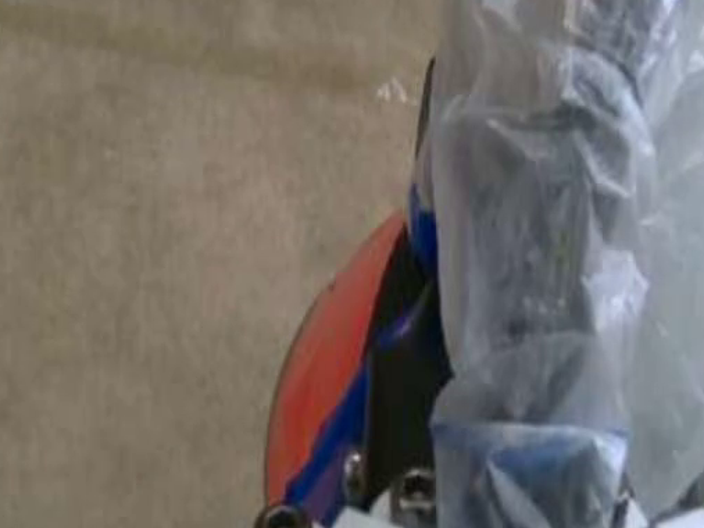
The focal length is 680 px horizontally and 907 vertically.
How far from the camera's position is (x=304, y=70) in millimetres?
806

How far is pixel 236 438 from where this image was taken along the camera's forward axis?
54.9 centimetres

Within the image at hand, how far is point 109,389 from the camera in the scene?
21.23 inches

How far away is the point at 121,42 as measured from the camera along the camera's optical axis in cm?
74.1

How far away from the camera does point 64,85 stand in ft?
2.25

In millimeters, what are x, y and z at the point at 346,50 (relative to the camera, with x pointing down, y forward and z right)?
(-195, 849, -5)

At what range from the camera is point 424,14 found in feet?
3.08

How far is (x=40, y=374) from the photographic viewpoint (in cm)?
53.1

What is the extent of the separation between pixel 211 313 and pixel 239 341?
3.1cm

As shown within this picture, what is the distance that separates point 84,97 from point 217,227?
16.6cm

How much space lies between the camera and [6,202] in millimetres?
601

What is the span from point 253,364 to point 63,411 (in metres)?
0.15

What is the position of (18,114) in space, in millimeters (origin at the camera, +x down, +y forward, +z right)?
(-102, 652, -304)

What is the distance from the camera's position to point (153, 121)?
0.70 metres

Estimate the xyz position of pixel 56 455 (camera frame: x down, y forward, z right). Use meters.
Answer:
(0.105, 0.503, -0.214)

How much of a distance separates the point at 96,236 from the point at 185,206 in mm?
83

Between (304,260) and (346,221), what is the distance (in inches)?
2.62
